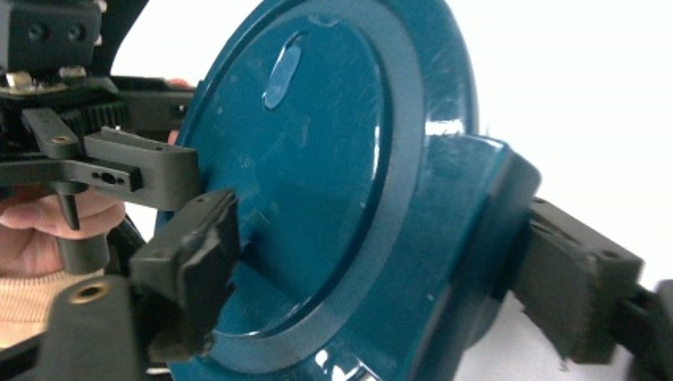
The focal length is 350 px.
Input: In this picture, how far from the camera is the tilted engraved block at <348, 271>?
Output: not in frame
Input: Looking at this photo, what's the depth of the spot at pixel <324, 248>?
Output: approx. 0.073 m
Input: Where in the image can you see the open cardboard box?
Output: open cardboard box not visible
